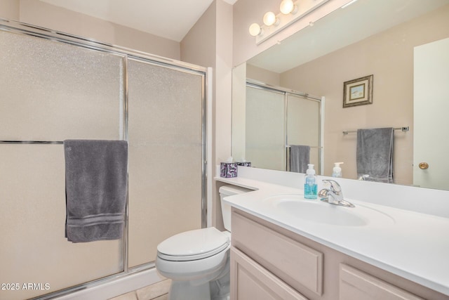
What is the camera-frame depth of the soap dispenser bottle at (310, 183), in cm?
99.1
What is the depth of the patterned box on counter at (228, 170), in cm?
168.3
